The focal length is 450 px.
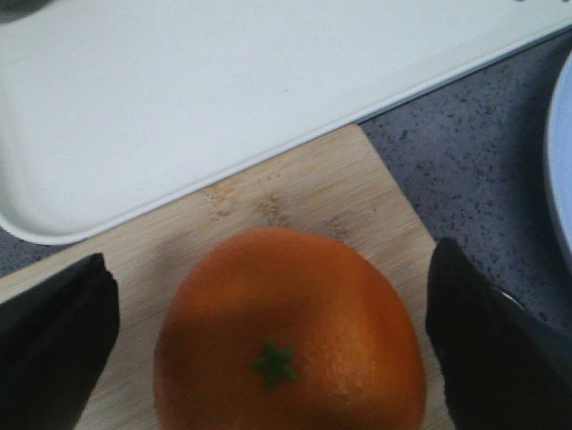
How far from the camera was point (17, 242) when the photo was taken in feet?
0.621

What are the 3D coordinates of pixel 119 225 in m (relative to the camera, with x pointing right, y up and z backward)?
(-0.066, -0.004, -0.180)

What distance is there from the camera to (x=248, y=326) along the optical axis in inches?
4.05

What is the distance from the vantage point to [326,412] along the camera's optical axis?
9.4 centimetres

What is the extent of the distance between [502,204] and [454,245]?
0.109m

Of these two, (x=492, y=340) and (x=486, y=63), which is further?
(x=486, y=63)

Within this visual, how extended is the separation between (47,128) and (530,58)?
23.7cm

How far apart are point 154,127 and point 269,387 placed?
5.84 inches

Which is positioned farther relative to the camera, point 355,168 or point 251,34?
point 251,34

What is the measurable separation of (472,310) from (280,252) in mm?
47

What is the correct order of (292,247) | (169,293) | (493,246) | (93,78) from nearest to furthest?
(292,247) → (169,293) → (493,246) → (93,78)

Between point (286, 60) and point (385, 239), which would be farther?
point (286, 60)

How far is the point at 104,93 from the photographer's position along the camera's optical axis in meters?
0.216

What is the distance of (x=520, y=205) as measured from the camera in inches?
7.84

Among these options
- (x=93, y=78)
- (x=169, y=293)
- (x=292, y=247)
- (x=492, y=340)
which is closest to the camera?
(x=492, y=340)

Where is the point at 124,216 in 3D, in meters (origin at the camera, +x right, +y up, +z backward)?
(-0.064, -0.001, -0.180)

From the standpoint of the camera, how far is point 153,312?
16.8 cm

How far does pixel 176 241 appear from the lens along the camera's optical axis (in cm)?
17.7

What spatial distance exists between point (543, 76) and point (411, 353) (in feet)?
0.583

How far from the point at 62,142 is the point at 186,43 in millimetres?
77

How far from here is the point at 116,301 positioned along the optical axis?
0.343ft

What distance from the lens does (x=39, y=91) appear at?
0.216m

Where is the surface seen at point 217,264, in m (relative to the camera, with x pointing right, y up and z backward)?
(-0.018, -0.013, -0.122)
